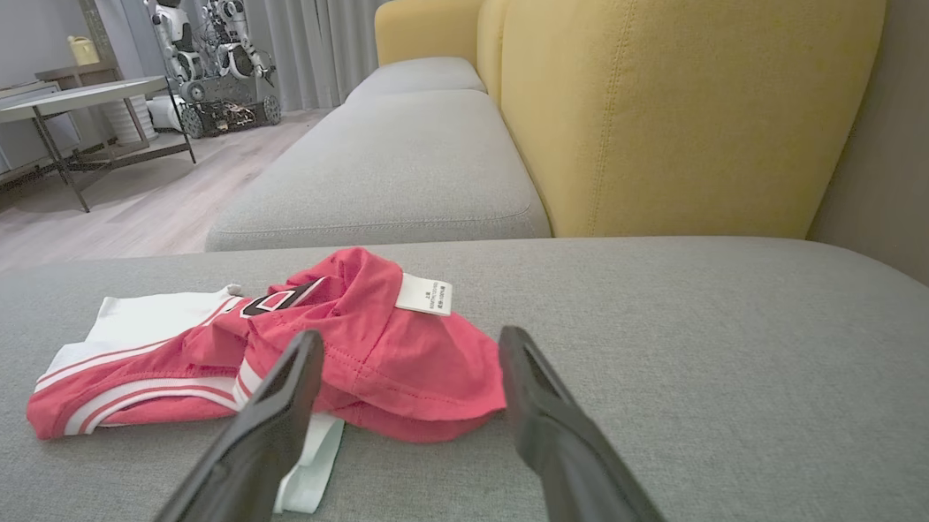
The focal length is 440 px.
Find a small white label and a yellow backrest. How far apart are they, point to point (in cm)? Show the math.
Small white label: pixel (425, 295), depth ≈ 25.2 cm
Yellow backrest: pixel (684, 70), depth ≈ 45.5 cm
Offset across the image ≈ 37.9 cm
Depth offset = 45.5 - 25.2 = 20.3 cm
Total distance = √(offset across the image² + depth offset²) = √(37.9² + 20.3²) = 43.0 cm
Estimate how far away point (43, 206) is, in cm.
209.7
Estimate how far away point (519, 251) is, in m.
0.452
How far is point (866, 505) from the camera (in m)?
0.203
